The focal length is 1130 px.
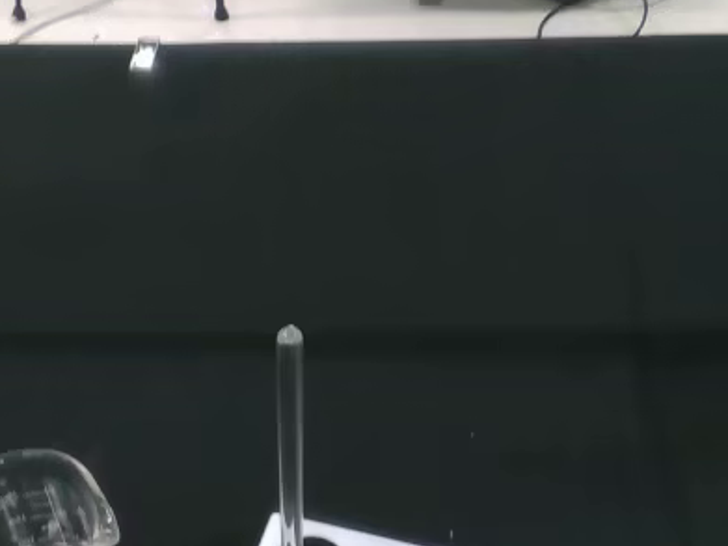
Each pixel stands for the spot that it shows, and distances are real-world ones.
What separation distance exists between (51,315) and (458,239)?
0.260m

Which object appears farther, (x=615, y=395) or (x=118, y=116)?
(x=118, y=116)

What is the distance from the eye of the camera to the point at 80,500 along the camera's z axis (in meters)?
0.494

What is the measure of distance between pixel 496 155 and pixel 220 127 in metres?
0.201

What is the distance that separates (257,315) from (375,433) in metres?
0.115

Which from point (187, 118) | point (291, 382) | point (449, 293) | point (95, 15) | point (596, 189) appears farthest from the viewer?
point (95, 15)

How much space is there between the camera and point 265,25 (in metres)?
2.435

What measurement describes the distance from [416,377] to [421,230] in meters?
0.129

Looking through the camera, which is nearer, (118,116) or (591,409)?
(591,409)

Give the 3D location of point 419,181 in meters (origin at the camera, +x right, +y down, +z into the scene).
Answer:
(0.038, -0.063, 0.778)

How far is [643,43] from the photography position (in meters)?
0.902

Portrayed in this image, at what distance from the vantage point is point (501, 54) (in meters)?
0.893

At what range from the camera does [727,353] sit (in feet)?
2.161

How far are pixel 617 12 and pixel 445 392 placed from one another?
1.960m

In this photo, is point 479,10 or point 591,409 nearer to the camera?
point 591,409

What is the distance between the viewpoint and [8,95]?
86.1 cm

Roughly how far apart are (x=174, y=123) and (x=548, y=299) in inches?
12.32

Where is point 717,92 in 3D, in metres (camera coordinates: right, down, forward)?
(0.260, -0.133, 0.851)

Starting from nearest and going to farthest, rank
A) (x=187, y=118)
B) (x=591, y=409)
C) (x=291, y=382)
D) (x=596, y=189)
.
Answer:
(x=291, y=382), (x=591, y=409), (x=596, y=189), (x=187, y=118)

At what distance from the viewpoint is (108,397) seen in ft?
2.093

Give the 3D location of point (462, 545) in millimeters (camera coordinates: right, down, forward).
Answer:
(49, 135, 566)

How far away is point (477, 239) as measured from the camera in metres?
0.734

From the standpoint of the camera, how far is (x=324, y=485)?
1.945 feet
